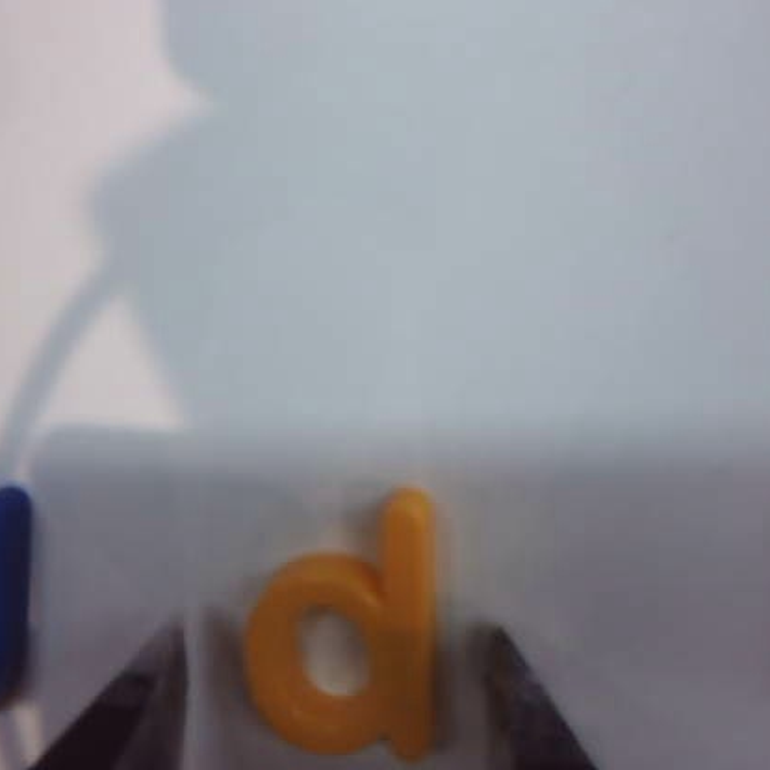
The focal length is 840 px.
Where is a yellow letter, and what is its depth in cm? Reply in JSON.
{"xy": [392, 603], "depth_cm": 9.1}
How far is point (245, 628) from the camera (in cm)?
9.6
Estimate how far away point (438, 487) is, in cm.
9.3
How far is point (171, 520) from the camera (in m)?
0.098
